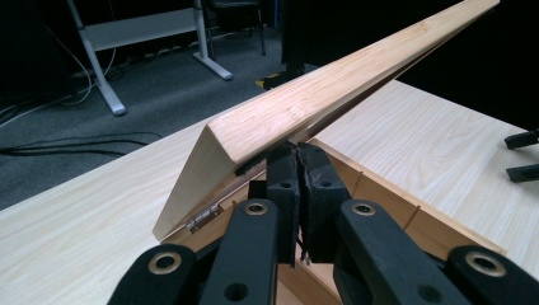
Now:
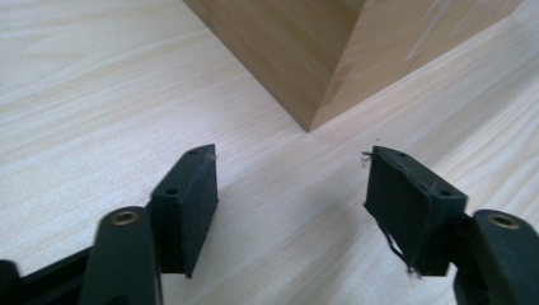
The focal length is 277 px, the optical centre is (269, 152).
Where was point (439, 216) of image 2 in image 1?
on the gripper
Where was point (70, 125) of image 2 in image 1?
out of view
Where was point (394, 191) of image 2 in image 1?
on the gripper
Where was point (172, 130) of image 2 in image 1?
out of view
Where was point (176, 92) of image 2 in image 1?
out of view
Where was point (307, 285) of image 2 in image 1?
out of view
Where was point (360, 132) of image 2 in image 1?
out of view
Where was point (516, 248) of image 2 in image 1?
on the gripper
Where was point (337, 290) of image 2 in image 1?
out of view
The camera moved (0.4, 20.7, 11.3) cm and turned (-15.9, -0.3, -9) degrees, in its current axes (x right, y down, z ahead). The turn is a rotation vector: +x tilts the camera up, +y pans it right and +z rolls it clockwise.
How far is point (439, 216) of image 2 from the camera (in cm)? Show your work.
Match in image 1: it moves with the camera, so can't triangulate
Depth ≈ 6.6 cm
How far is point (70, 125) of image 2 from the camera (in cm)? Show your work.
Match in image 1: out of view, so can't triangulate
Depth ≈ 11.7 cm
